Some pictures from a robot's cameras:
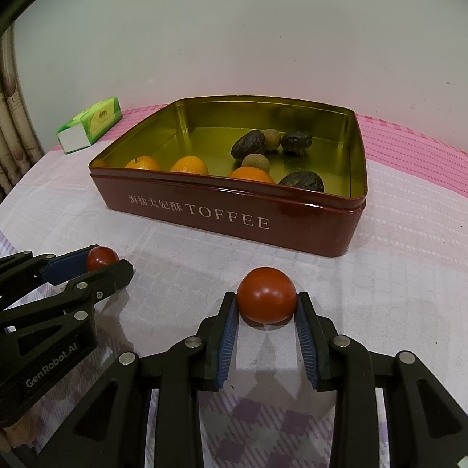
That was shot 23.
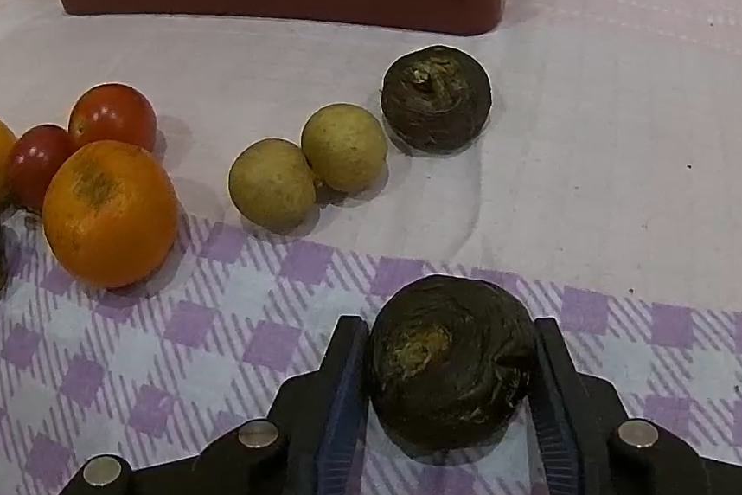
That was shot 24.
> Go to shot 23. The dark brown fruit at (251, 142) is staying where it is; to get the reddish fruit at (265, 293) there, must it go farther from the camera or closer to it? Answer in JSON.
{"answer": "farther"}
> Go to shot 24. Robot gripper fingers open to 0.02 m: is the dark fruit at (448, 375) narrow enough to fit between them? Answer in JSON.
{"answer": false}
